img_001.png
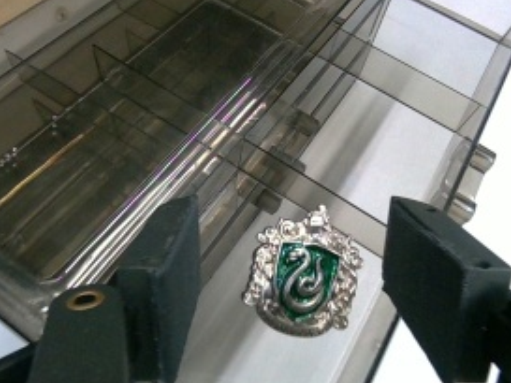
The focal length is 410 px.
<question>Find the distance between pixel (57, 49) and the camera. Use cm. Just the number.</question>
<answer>21.8</answer>
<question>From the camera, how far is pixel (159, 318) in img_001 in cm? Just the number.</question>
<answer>6.9</answer>
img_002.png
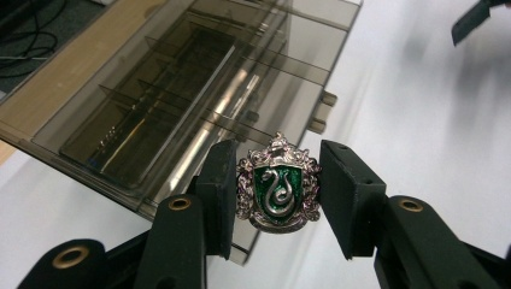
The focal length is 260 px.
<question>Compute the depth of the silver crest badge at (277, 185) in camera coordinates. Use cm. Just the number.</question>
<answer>8.9</answer>
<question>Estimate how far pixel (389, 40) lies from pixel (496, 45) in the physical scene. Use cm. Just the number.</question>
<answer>13.0</answer>
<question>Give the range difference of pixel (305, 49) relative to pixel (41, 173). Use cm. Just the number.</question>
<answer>7.4</answer>
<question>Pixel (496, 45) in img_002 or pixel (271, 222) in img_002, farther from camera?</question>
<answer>pixel (496, 45) in img_002</answer>
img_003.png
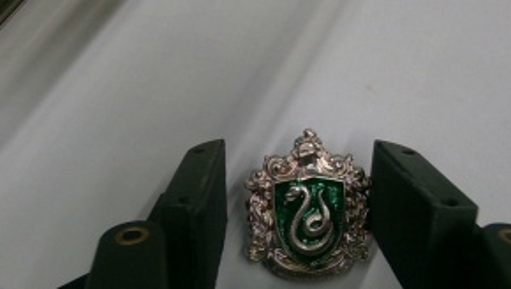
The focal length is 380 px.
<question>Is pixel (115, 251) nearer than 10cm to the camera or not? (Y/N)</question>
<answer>Y</answer>
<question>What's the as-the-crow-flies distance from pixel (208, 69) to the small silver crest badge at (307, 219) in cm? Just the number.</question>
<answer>6.2</answer>
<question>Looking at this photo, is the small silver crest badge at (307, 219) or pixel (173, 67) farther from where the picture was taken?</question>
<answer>pixel (173, 67)</answer>
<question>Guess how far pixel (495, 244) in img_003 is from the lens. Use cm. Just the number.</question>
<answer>6.2</answer>
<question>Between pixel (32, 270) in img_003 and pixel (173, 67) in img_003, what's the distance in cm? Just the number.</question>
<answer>7.5</answer>
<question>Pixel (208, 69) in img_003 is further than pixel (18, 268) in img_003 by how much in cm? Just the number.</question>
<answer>2.2</answer>
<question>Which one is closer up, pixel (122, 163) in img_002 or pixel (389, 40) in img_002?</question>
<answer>pixel (122, 163) in img_002</answer>
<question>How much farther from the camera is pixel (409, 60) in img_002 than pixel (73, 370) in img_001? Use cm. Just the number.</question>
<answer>27.5</answer>
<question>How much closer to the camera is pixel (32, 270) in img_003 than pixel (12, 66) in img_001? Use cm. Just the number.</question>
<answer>9.1</answer>
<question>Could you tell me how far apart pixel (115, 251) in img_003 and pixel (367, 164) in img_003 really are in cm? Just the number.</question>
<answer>8.1</answer>
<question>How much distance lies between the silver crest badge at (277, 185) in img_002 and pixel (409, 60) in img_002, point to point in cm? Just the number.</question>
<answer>32.4</answer>
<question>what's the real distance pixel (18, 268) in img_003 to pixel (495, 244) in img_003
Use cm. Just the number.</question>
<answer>11.9</answer>
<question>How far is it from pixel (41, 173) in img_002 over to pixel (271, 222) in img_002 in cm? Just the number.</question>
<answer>28.3</answer>
